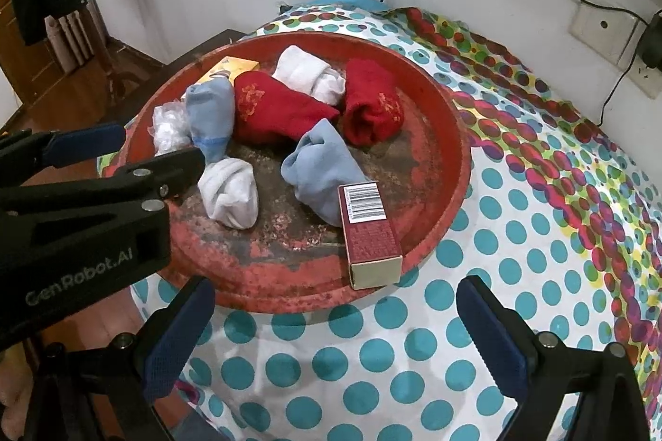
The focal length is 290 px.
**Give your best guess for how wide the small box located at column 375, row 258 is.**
~27 mm

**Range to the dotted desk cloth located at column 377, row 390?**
~165 mm

